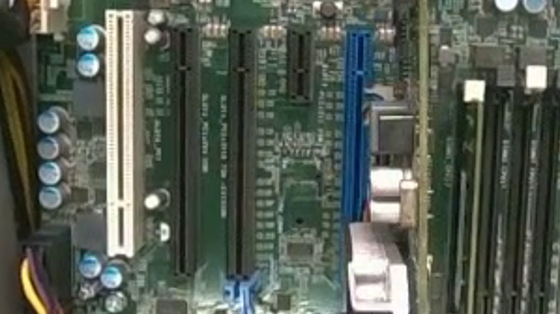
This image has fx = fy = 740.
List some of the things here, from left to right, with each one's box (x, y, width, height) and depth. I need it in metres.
white pci slot: [105, 11, 39, 247]; 0.255 m
black pcie slot: [170, 26, 32, 251]; 0.266 m
black pcie slot: [225, 30, 32, 248]; 0.255 m
black ram slot: [287, 30, 26, 73]; 0.253 m
blue pcie slot: [341, 26, 32, 217]; 0.257 m

